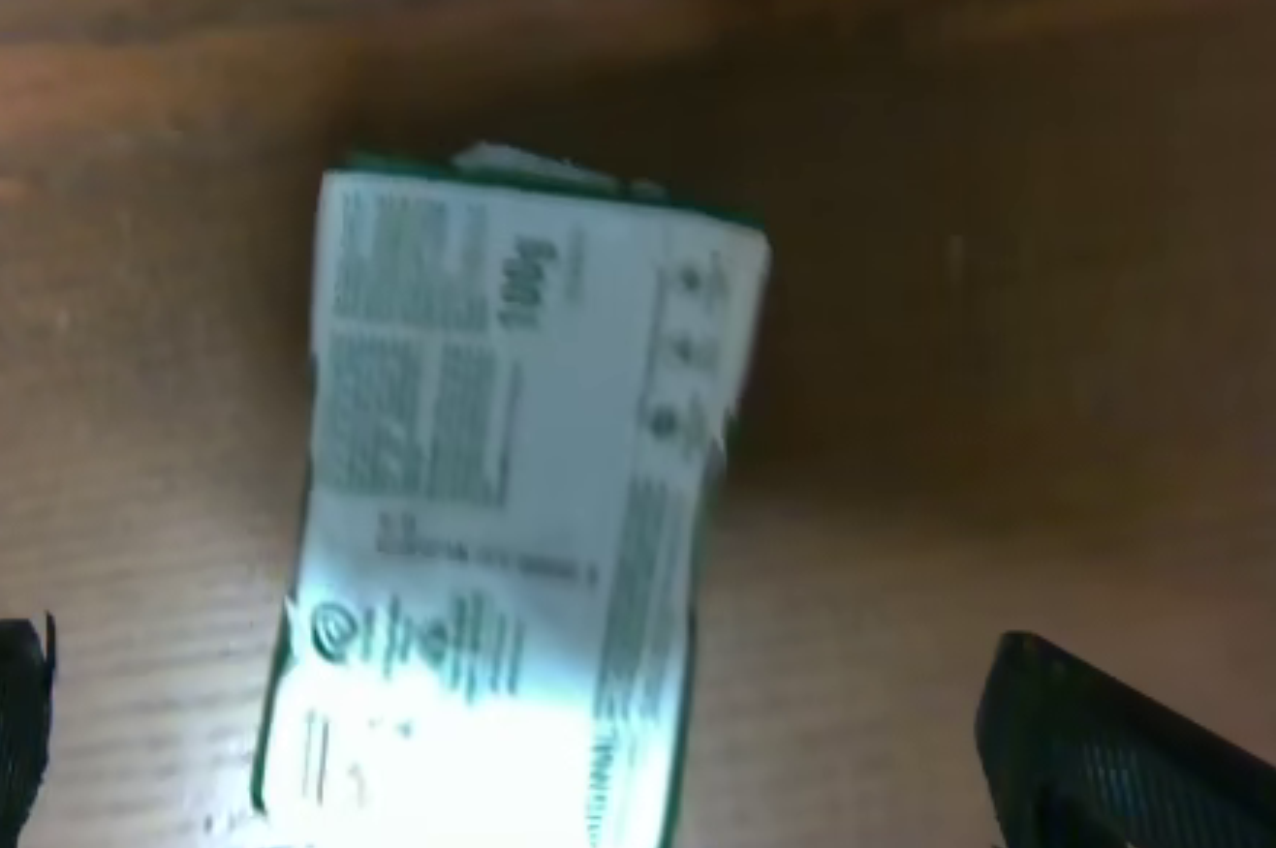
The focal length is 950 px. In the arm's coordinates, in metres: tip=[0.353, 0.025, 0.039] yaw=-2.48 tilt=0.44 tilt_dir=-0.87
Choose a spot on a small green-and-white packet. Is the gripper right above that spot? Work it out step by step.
Small green-and-white packet: at (507, 509)
Going straight down, the gripper lands at: (514, 642)
Error right in the image ≈ -0.001 m
Error up in the image ≈ 0.017 m
Image right, in the arm's axes = (cos(yaw), sin(yaw)) = (cos(-2.48), sin(-2.48)) = (-0.789, -0.614)
Image up, in the arm's axes = (-sin(yaw), cos(yaw)) = (0.614, -0.789)
Move = error right × image right + error up × image up = -0.001 × (-0.789, -0.614) + 0.017 × (0.614, -0.789) = (0.011, -0.013) m
New position = tip + move = (0.353, 0.025) + (0.011, -0.013) = (0.364, 0.012) m
Distance to move = √(0.011² + (-0.013)²) = 0.017 m
Lined up (within 0.02 m)? 0.017 < 0.02, so yes
